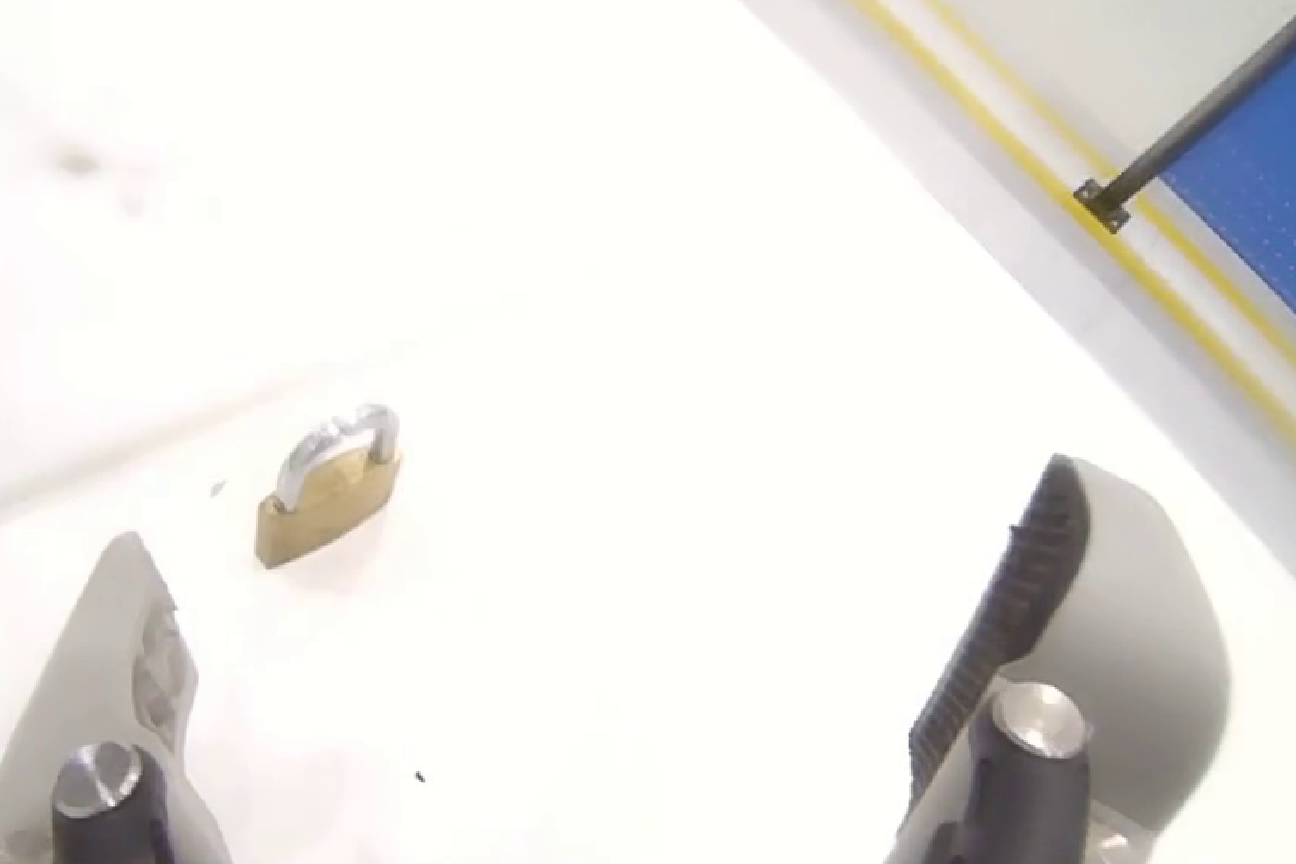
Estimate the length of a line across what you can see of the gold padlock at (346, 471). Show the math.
Actual size: about 4.8 cm
Edge pixels: (256, 526), (399, 440)
Size in the image = sqrt((399 - 256)^2 + (526 - 440)^2) = 167 px
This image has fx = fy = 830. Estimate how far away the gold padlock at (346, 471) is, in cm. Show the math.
Distance = focal length * actual size / size in the image = 830 * 4.8 / 167 = 23.9 cm
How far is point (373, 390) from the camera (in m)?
0.292
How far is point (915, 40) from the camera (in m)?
1.894
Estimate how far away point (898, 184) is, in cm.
47.7
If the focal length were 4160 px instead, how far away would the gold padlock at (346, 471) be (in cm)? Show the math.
Distance = focal length * actual size / size in the image = 4160 * 4.8 / 167 = 119.6 cm
